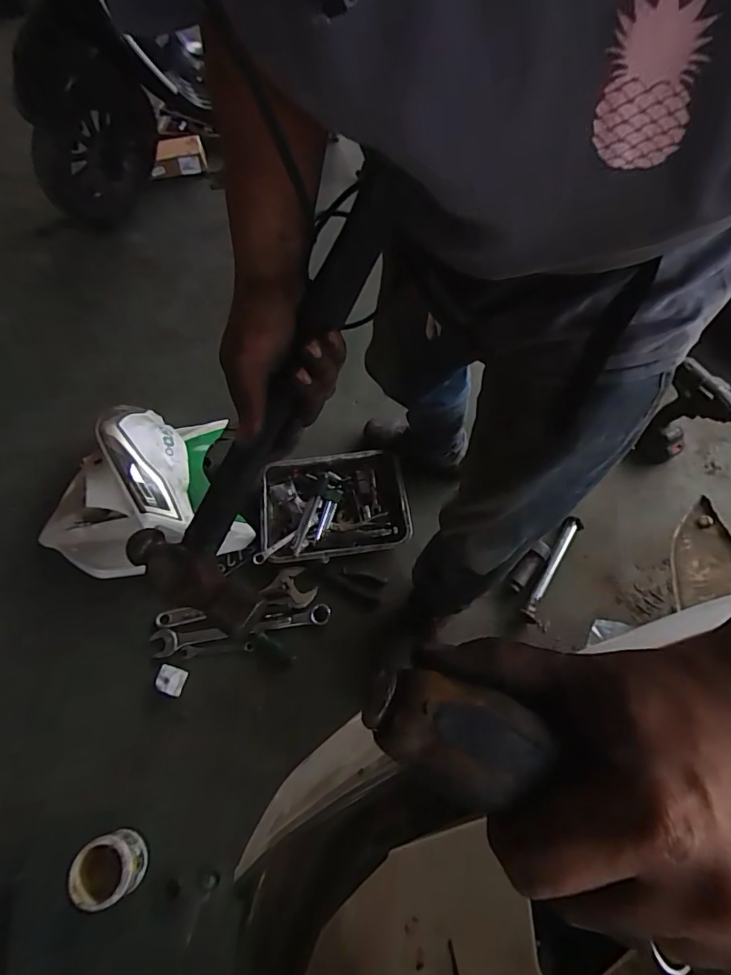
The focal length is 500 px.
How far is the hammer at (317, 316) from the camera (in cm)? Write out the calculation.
Edge pixels: (369, 151), (214, 624)
True size parallel to the image plane: about 34.8 cm
Size in pixels = sqrt((369 - 214)^2 + (624 - 151)^2) = 498 px
Distance from the camera = focal length * true size / size in pixels = 500 * 34.8 / 498 = 34.9 cm
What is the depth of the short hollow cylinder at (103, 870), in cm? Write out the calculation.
Edge pixels: (107, 833), (107, 909)
True size parallel to the image plane: about 13.6 cm
Size in pixels = 909 - 833 = 76 px
Distance from the camera = focal length * true size / size in pixels = 500 * 13.6 / 76 = 89.5 cm
